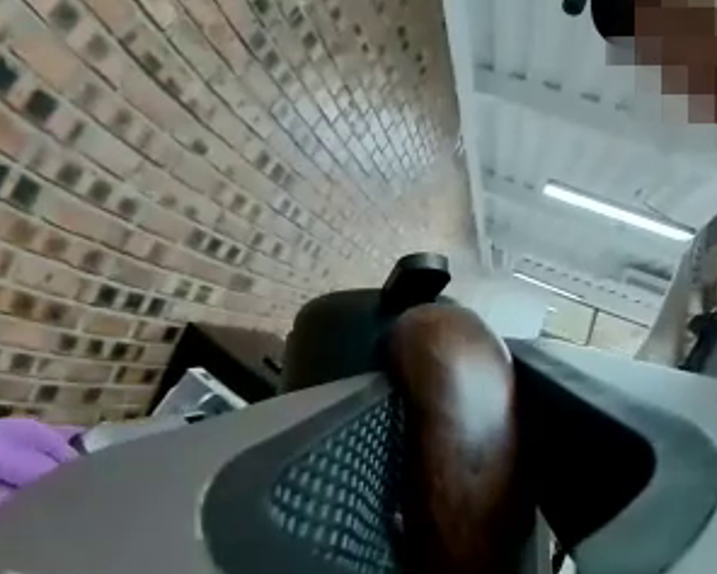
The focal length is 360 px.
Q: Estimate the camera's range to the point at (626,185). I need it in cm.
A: In camera coordinates, the point at (626,185) has a depth of 242.8 cm.
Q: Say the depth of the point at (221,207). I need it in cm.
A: Relative to the camera, the point at (221,207) sits at a depth of 86.8 cm.
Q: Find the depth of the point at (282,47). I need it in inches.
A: The range from the camera to the point at (282,47) is 28.9 in.
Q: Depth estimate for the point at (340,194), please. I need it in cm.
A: Seen from the camera, the point at (340,194) lies at a depth of 128.5 cm.
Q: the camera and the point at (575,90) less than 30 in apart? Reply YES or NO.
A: NO
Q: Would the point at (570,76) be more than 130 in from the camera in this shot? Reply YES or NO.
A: NO
